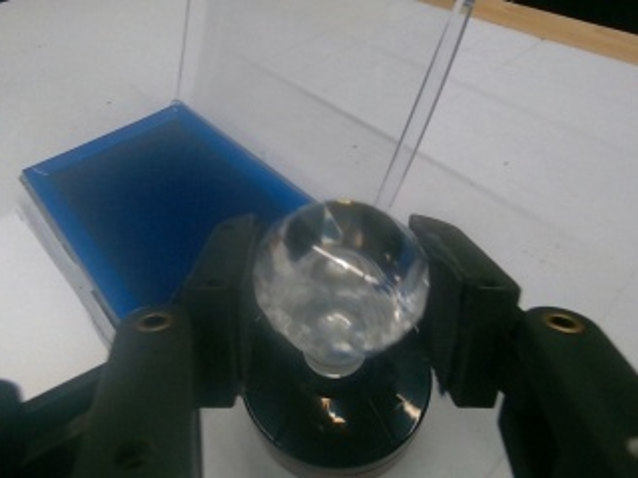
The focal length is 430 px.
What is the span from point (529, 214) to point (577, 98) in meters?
0.11

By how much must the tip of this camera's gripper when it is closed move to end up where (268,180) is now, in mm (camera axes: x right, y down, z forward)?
(-25, -31, 71)

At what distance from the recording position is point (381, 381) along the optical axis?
93mm

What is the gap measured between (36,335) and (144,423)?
0.13 metres

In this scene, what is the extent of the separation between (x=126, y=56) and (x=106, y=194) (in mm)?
170

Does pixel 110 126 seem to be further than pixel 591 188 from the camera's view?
Yes

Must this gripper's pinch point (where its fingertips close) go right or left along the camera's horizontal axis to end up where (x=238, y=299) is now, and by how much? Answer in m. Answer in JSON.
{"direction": "left", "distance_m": 0.017}

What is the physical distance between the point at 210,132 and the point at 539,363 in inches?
7.16

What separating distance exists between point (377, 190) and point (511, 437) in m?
0.14

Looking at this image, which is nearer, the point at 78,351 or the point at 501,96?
the point at 78,351

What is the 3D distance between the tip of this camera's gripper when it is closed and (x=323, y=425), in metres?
0.04

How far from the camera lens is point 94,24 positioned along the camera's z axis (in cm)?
34.2

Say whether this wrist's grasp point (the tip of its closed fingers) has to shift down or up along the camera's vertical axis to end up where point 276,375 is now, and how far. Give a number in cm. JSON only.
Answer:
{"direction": "down", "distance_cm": 2.4}

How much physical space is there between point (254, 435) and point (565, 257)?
135 mm

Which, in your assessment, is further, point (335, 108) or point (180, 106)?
point (335, 108)

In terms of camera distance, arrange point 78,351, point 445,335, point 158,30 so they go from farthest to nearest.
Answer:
point 158,30 → point 78,351 → point 445,335

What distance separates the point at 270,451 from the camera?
95 mm

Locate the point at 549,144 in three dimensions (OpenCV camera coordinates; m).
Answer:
(0.117, -0.048, 0.225)

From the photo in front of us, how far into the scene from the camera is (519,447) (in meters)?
0.07

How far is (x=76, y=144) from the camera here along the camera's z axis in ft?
0.76

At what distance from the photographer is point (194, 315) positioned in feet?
0.24

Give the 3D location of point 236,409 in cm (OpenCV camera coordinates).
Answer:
(-2.5, 5.1, 12.8)

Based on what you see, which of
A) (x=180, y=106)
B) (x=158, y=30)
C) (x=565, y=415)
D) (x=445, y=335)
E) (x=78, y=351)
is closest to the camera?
(x=565, y=415)

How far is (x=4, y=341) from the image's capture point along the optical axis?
0.490 ft

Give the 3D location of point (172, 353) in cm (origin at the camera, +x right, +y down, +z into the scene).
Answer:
(-2.1, 1.7, 6.2)

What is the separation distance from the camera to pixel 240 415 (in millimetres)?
130

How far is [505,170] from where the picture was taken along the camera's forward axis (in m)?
0.21
